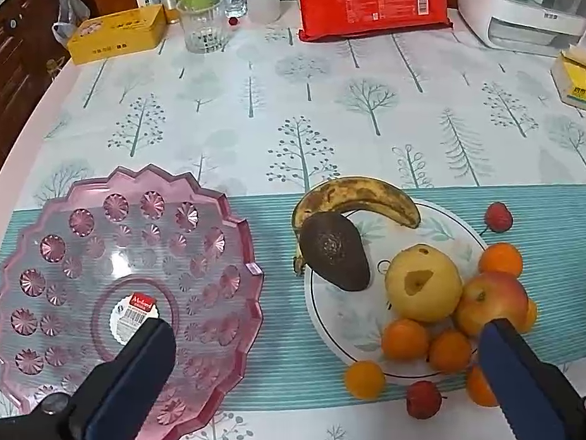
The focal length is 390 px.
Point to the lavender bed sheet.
not in the image

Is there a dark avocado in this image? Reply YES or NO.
YES

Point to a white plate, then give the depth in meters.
(x=358, y=331), 0.350 m

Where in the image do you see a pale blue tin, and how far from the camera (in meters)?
not in the image

